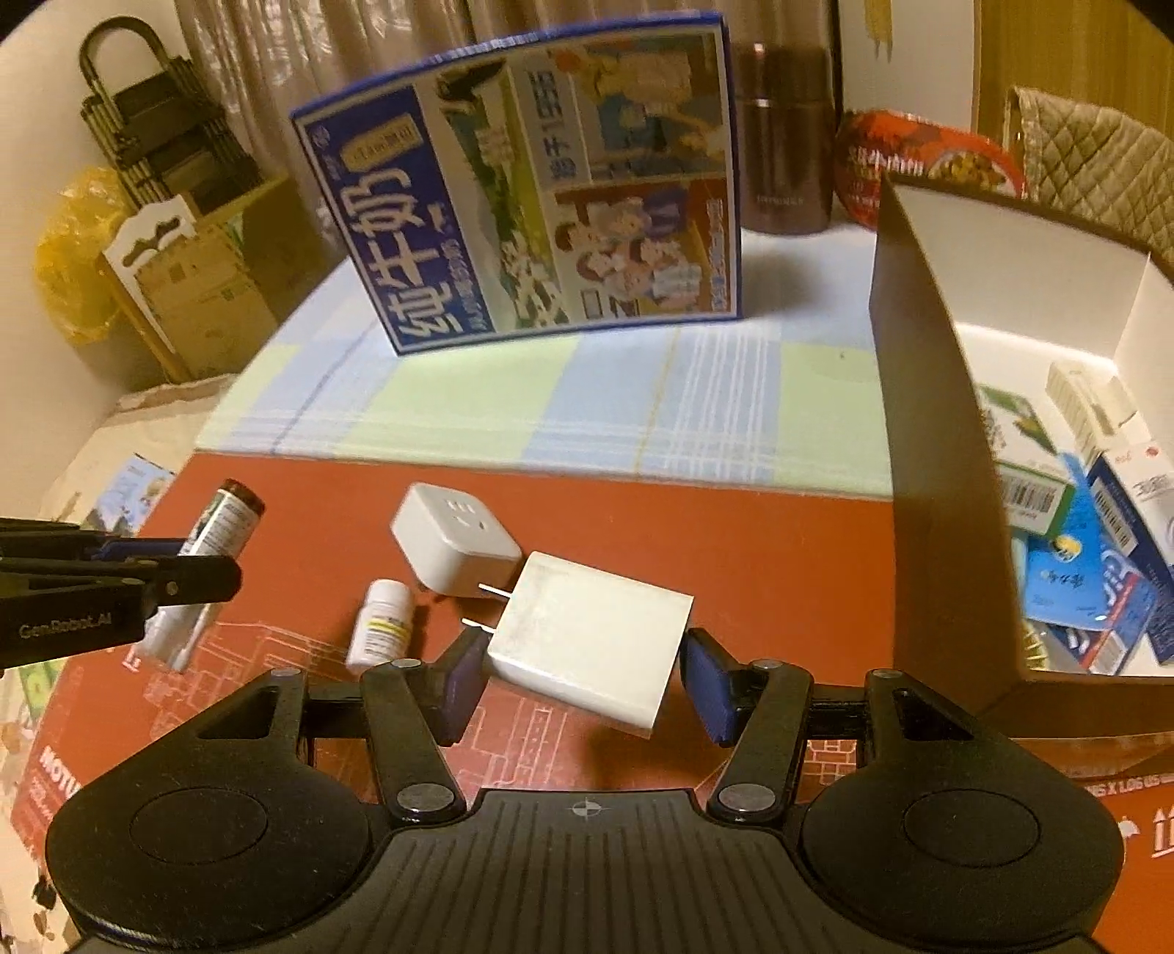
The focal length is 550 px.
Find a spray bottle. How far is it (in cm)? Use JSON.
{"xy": [220, 524], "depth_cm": 18.4}
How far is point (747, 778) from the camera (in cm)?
6.2
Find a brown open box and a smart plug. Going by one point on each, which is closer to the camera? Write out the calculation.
Brown open box: pixel (932, 440), depth ≈ 19.1 cm
Smart plug: pixel (454, 539), depth ≈ 23.9 cm
Comparison: 19.1 < 23.9
Closer: brown open box
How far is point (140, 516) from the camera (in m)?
0.623
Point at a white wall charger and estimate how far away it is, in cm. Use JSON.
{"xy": [591, 638], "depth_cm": 12.9}
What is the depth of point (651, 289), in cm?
36.3
